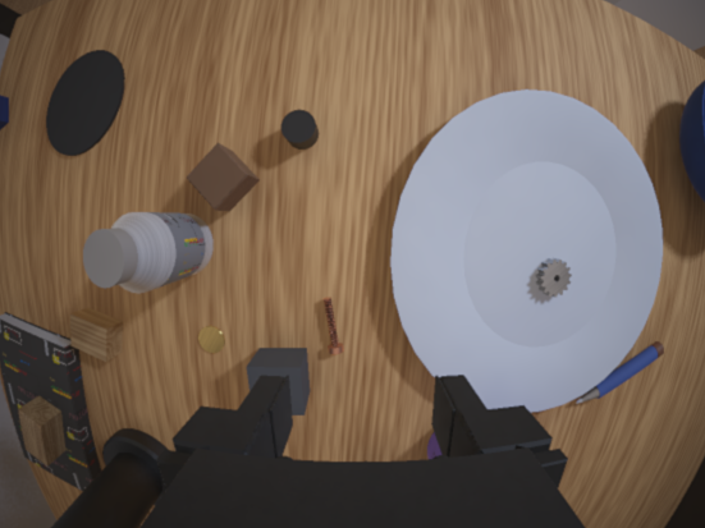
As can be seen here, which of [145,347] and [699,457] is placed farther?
[699,457]

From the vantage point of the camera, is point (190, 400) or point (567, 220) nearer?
point (567, 220)

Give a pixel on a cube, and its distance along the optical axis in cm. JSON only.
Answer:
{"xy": [284, 366], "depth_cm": 22.0}

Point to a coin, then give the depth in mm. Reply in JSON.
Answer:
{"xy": [211, 339], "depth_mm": 251}

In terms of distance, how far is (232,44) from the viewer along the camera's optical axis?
0.739 feet

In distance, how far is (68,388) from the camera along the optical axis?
0.783ft

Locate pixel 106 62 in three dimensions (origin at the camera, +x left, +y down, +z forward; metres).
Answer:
(0.220, -0.180, 0.220)

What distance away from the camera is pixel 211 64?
22.7 cm

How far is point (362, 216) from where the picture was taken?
0.796 ft

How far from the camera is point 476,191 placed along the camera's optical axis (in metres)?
0.234

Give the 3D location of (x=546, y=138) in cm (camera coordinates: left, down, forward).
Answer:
(-14.8, -9.6, 22.6)

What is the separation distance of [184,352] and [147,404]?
76 millimetres

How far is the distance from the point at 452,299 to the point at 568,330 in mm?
115

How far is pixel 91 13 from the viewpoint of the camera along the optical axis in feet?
0.705

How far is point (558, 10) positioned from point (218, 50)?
30.1 cm

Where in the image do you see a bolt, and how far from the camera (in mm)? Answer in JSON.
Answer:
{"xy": [332, 326], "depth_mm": 244}

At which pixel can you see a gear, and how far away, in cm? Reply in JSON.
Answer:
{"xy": [553, 276], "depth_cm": 23.5}

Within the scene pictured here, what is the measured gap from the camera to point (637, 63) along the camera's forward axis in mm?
223

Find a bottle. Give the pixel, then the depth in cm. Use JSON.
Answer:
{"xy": [147, 251], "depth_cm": 16.4}

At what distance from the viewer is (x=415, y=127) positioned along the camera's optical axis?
0.235 metres

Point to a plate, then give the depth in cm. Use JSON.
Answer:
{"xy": [498, 234], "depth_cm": 24.0}

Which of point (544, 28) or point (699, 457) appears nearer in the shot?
point (544, 28)

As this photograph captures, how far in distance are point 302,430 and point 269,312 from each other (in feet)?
0.341
